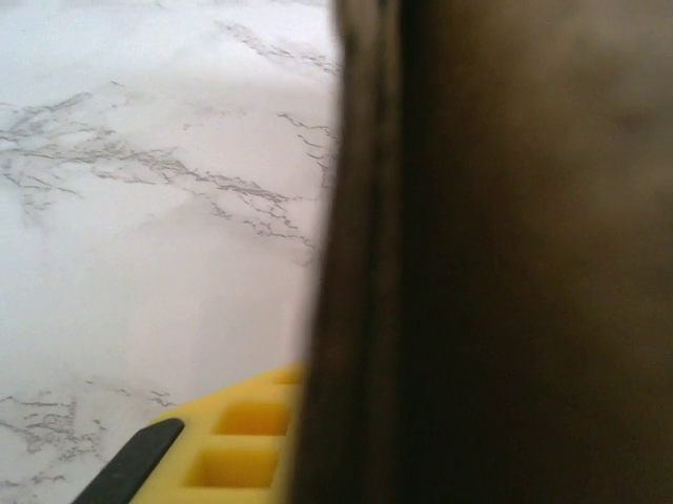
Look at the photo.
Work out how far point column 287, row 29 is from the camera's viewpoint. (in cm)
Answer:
25.3 cm
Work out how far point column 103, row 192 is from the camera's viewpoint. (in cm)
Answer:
19.6 cm
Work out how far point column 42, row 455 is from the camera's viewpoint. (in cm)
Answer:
14.8 cm
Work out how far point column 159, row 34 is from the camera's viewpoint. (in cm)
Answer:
24.5 cm
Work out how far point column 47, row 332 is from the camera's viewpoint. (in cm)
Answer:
16.7 cm
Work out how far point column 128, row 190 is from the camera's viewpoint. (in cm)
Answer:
19.8 cm
